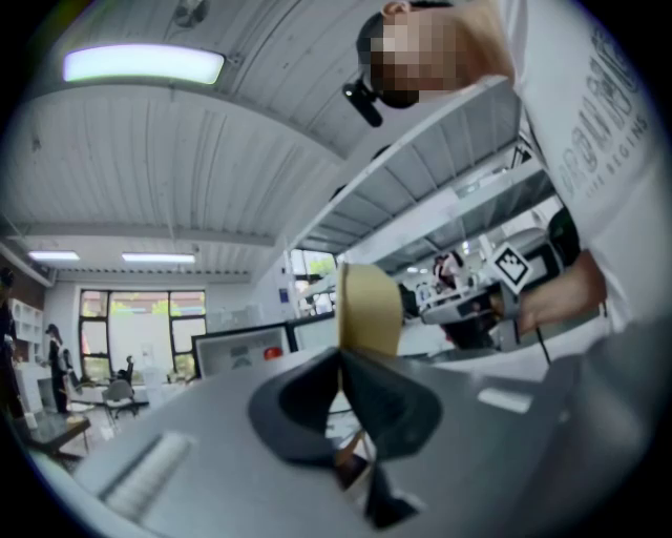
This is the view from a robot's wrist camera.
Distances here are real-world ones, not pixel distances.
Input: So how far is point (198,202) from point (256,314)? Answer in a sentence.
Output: The vector from point (198,202) to point (256,314) has a length of 2.70 metres.
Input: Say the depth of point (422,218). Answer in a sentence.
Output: From where the picture was taken, point (422,218) is about 1.11 metres away.
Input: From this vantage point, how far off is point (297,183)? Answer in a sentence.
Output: The photo places point (297,183) at a depth of 1.87 metres.
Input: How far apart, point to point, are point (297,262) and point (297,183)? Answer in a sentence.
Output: The 3D distance between point (297,262) and point (297,183) comes to 3.43 metres.
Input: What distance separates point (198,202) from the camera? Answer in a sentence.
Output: The estimated depth of point (198,202) from the camera is 1.53 metres.
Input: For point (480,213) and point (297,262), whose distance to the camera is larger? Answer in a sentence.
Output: Seen from the camera, of point (480,213) and point (297,262) the further one is point (297,262).
